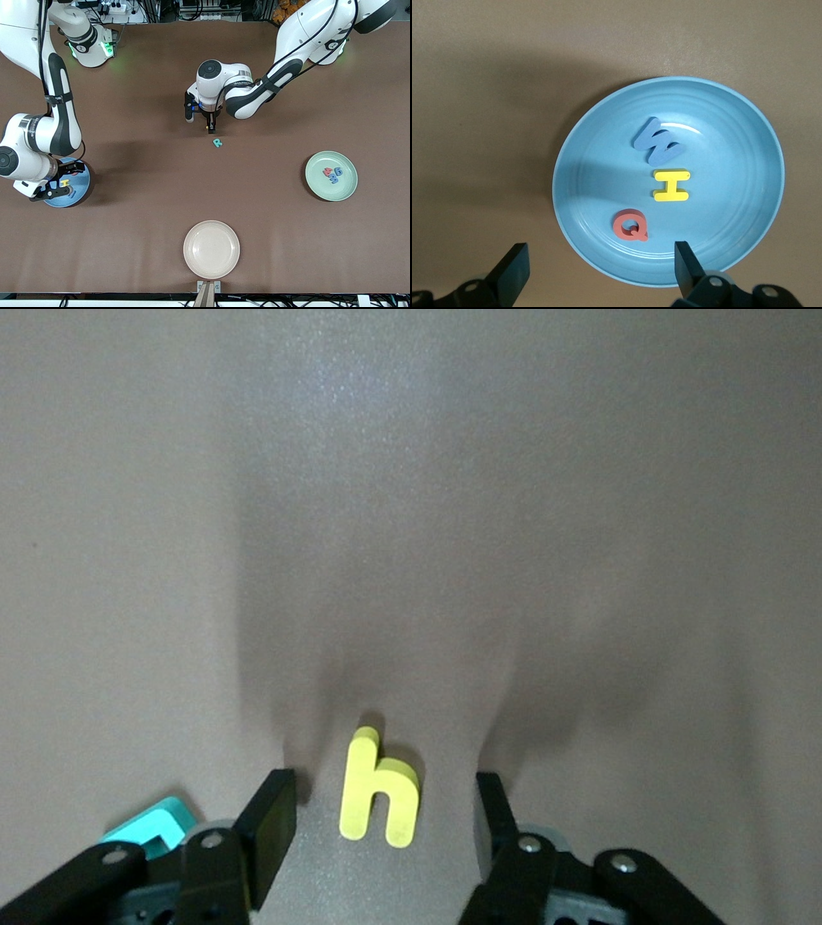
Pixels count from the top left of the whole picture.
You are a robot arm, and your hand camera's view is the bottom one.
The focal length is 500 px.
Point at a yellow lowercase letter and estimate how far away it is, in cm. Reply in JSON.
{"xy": [355, 795], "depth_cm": 15.0}
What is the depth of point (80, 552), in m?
0.151
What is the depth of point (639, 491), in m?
0.140
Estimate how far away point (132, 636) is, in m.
0.154
